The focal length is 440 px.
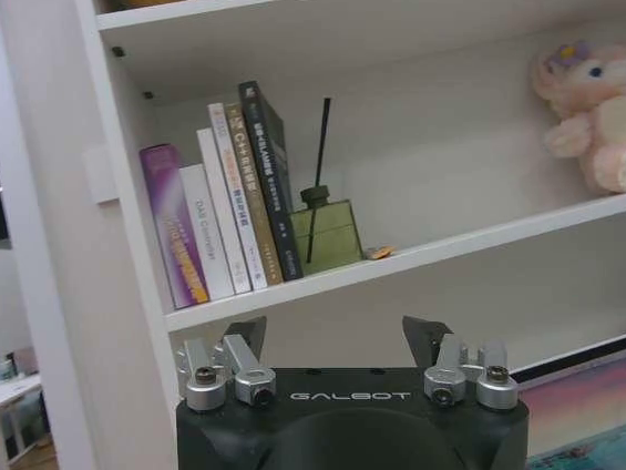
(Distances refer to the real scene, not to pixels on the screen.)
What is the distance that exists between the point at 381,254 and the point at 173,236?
0.833 feet

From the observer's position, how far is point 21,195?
2.252 ft

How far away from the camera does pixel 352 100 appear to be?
0.751 meters

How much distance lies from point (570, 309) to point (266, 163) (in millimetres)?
604

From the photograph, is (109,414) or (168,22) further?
(109,414)

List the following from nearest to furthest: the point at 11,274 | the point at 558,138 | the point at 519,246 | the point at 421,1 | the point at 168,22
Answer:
the point at 168,22, the point at 421,1, the point at 558,138, the point at 519,246, the point at 11,274

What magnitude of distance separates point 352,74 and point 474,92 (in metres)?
0.224

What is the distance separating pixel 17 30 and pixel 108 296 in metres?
0.466

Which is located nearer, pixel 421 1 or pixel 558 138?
pixel 421 1

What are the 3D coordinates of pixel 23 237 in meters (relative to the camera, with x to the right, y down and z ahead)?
(-0.455, 0.004, 0.682)

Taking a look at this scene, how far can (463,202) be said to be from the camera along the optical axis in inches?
29.99

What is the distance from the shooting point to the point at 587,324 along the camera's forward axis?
77.1 cm

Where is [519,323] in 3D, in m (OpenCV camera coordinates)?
(0.359, 0.153, 0.757)

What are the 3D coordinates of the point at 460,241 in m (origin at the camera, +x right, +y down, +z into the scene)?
(0.173, 0.007, 0.511)

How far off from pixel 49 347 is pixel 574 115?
0.927 meters

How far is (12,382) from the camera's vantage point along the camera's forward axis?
3.381 metres

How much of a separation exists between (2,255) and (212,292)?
5747 mm

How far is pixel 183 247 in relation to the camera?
1.742 ft

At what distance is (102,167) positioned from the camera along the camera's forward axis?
706mm

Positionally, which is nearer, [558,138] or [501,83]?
[558,138]

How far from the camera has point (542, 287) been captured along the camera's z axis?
2.513ft

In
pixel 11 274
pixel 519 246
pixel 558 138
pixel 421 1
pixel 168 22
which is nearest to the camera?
pixel 168 22

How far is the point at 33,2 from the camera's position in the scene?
2.352ft
